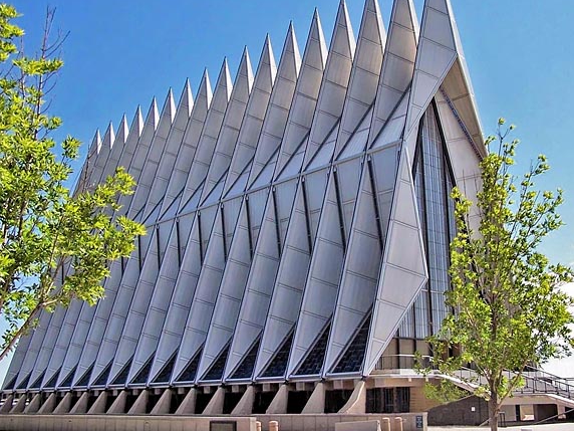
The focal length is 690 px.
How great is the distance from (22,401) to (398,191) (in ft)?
130

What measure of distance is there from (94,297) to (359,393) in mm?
18073

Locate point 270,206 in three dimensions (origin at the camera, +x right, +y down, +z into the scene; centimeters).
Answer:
(-101, -55, 4179)

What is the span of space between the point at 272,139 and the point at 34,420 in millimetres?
22396

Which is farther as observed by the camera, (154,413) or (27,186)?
(154,413)

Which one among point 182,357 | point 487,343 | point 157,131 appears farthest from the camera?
point 157,131

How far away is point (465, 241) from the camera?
16.9 meters

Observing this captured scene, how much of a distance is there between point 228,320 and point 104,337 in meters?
14.2

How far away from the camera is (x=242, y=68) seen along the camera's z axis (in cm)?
5133

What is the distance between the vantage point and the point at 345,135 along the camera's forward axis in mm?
38963

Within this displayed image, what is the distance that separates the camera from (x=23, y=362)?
62672mm

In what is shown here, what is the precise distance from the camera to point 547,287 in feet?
51.2

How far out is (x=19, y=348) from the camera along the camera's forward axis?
214 feet

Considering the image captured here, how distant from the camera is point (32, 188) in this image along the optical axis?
40.9 feet

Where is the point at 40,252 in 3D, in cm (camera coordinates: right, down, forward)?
(-440, 66, 1232)

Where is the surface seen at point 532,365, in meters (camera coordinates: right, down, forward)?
(6.04, 3.68, 16.84)

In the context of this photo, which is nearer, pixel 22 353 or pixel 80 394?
pixel 80 394

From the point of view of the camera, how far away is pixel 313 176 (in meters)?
39.9

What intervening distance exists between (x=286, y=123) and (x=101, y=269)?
32.5m

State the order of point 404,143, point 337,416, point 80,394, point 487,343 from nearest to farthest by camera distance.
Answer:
point 487,343 → point 337,416 → point 404,143 → point 80,394

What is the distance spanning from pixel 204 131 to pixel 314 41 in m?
12.5

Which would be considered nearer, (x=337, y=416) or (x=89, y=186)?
(x=89, y=186)

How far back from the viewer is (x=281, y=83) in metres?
46.3
